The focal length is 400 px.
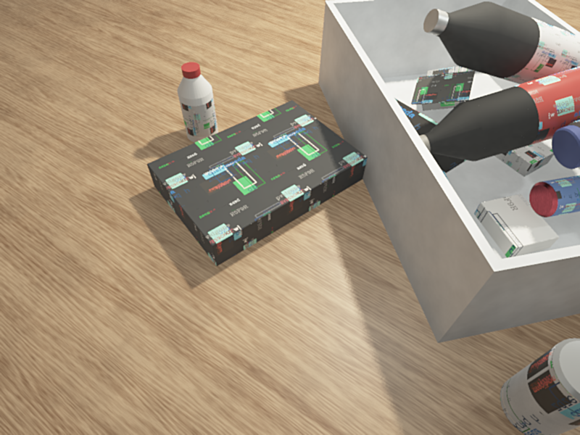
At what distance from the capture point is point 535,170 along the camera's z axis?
2.292 feet

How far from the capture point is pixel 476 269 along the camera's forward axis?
1.297 ft

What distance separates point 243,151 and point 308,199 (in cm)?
13.5

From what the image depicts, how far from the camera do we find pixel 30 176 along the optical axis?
2.196 ft

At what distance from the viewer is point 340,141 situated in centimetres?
66.5

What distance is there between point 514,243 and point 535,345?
0.456 feet

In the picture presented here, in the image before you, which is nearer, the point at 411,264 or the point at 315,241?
the point at 411,264

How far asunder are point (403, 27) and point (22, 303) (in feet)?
2.673

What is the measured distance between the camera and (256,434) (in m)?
0.430

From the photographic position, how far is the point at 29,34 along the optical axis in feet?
3.214

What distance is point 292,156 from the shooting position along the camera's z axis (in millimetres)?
639

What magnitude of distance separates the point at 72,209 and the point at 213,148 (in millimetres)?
241

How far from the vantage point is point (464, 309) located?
42.8cm

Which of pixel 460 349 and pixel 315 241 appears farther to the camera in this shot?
pixel 315 241

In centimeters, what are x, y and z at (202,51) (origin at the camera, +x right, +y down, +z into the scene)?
(-20.9, -39.7, 94.7)

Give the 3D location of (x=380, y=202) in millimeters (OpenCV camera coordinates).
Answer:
(141, -23, 616)

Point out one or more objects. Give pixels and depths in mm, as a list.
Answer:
- box (255, 177): 606 mm
- card (443, 88): 604 mm
- bottle (504, 42): 538 mm

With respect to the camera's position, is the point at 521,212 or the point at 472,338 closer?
the point at 472,338
